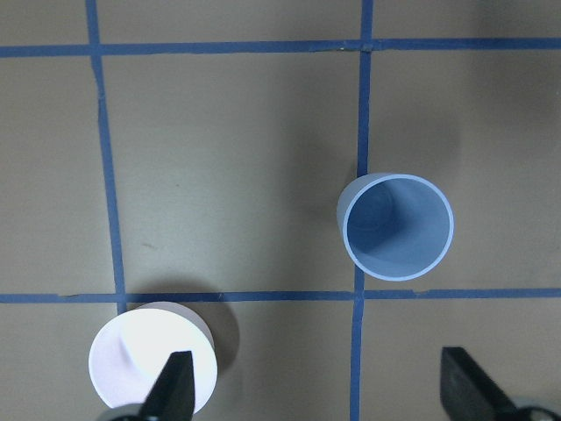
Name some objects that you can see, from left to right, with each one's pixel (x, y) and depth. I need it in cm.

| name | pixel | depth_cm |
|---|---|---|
| white cup | [129, 353] | 41.8 |
| blue cup | [394, 227] | 37.2 |

